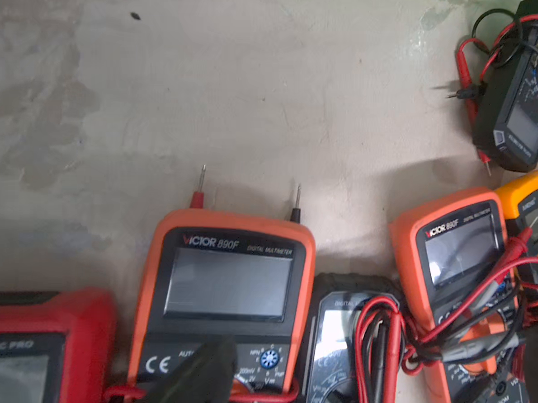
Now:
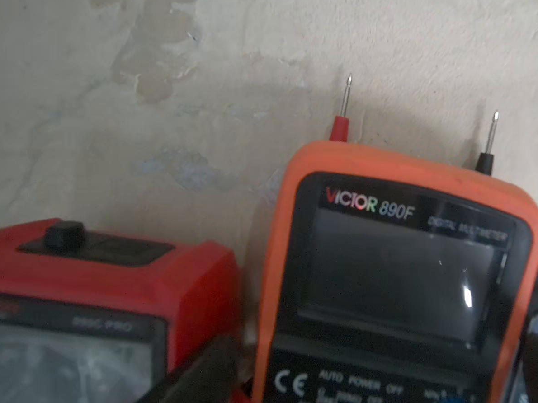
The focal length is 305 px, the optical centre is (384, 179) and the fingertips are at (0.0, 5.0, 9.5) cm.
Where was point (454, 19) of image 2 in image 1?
[273, 131]
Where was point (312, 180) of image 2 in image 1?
[174, 232]
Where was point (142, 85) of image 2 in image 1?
[27, 175]
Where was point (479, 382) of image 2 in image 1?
[285, 339]
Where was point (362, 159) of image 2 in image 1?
[207, 217]
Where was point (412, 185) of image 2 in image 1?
[237, 229]
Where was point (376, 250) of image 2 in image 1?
[215, 269]
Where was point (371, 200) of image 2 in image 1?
[212, 240]
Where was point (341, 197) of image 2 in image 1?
[193, 240]
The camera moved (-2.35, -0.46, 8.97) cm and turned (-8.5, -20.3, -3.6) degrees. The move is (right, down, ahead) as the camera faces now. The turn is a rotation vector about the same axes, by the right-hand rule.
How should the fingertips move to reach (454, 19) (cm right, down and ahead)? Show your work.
In image 1: (273, 131)
Lens distortion: small
Without the rotation = (273, 131) rotated by (8.5, 20.3, 3.6) degrees = (388, 84)
Shift in x = 388 − 454 = -66 px
Pixels from centre = 388 − 384 = 4 px
Depth = (focal length × move right − pixels from centre × move ahead) ÷ shift = (305 × (-2.35) − 4 × 8.97) ÷ (-66) = (-716.75 − 35.88) ÷ (-66) = -752.63 ÷ (-66) = 11.4 cm
Right of the camera ≈ 2.6 cm
Down from the camera ≈ -5.6 cm
From the fingertips = (right, down, depth) − fingertips = (2.6, -5.6, 11.4) − (0.0, 5.0, 9.5) = (2.6, -10.6, 1.9) cm
Is that point where the fingertips would close? no
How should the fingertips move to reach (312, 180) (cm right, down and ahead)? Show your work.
In image 1: (174, 232)
Lens distortion: small
Without the rotation = (174, 232) rotated by (8.5, 20.3, 3.6) degrees = (307, 173)
Shift in y = 173 − 180 = -7 px, too small to triangulate
Estimated depth ≈ 8.3 cm
Right of the camera = (x − centre x) × depth ÷ focal length = (312 − 384) × 8.3 ÷ 305 = -2.0 cm
Down from the camera = (y − centre y) × depth ÷ focal length = (180 − 179) × 8.3 ÷ 305 = 0.0 cm
From the fingertips = (right, down, depth) − fingertips = (-2.0, 0.0, 8.3) − (0.0, 5.0, 9.5) = (-2.0, -5.0, -1.2) cm
Is that point where the fingertips would close? no
